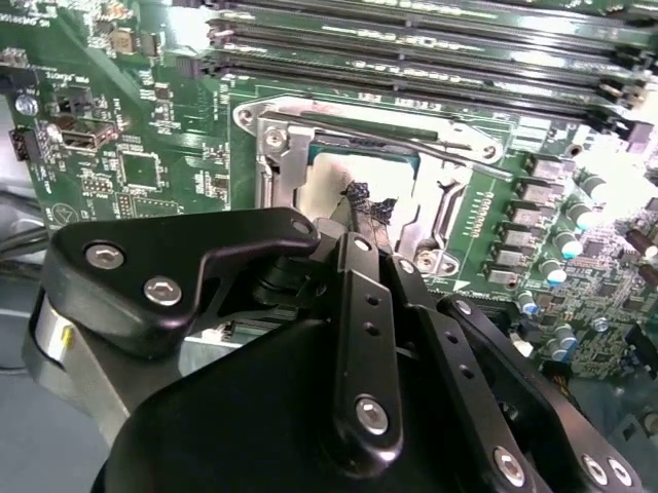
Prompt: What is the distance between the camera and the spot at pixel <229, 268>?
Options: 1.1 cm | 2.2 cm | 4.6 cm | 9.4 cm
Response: 9.4 cm

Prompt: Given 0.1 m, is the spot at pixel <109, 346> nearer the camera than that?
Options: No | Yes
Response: Yes

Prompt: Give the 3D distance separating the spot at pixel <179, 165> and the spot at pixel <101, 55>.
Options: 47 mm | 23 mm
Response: 47 mm

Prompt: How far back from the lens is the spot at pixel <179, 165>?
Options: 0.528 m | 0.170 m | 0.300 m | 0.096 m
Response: 0.170 m

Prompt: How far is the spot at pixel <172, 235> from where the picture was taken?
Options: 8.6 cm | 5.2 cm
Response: 8.6 cm

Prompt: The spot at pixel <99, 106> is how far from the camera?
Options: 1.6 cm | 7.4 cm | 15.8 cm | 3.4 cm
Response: 15.8 cm

